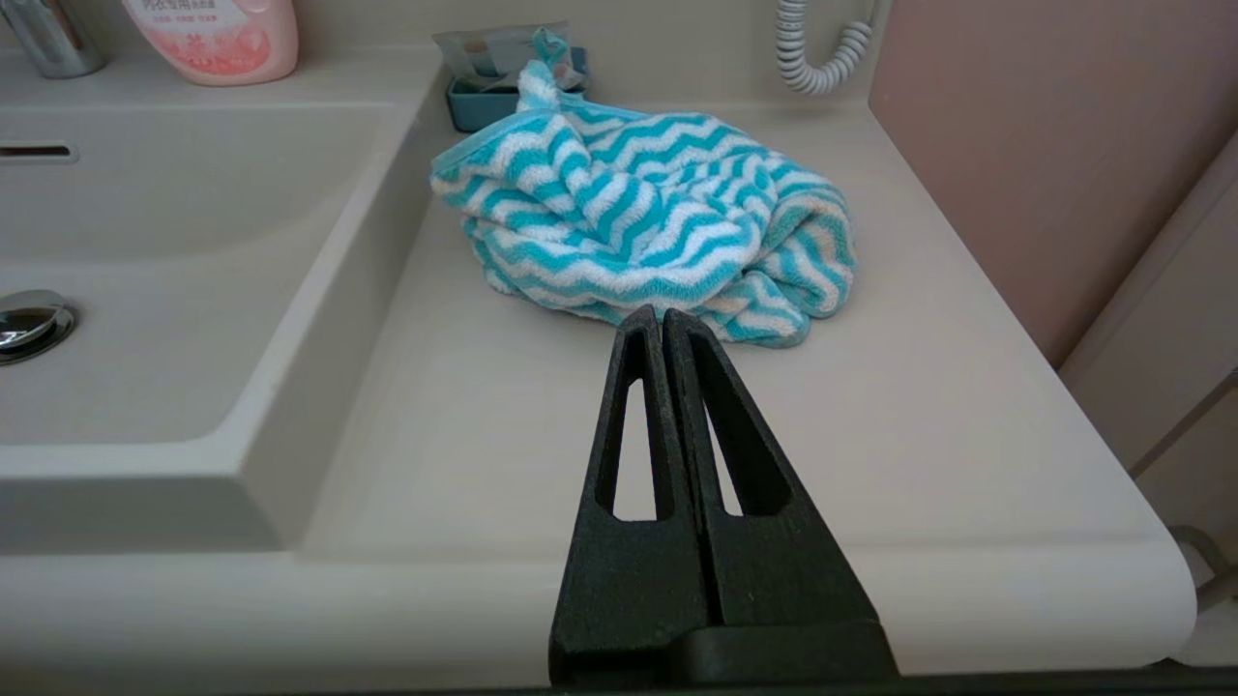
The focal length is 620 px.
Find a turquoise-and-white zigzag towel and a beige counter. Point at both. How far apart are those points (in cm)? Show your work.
Turquoise-and-white zigzag towel: pixel (637, 214), depth ≈ 30.8 cm
Beige counter: pixel (869, 405), depth ≈ 31.9 cm
Offset in the image plane ≈ 15.4 cm
Depth offset = 31.9 - 30.8 = 1.1 cm
Total distance = √(offset in the image plane² + depth offset²) = √(15.4² + 1.1²) = 15.4 cm
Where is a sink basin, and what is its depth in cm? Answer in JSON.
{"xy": [145, 192], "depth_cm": 46.7}
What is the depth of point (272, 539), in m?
0.277
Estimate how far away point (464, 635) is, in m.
0.261
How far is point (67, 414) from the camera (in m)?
0.381
